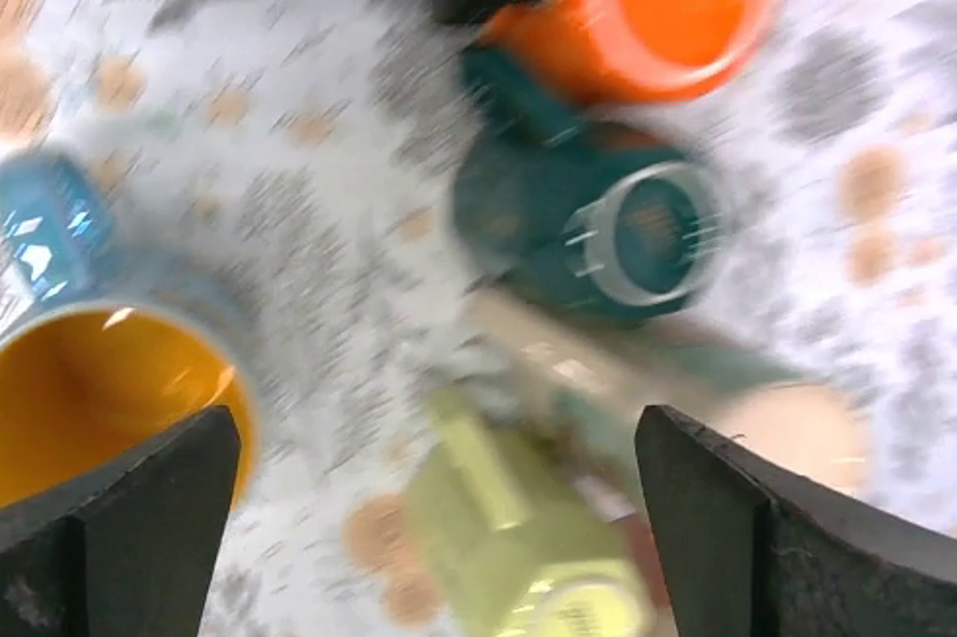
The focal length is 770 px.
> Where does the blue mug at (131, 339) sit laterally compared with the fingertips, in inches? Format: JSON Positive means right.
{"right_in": -5.0}
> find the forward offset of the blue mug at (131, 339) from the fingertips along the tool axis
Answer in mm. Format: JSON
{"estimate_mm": 121}
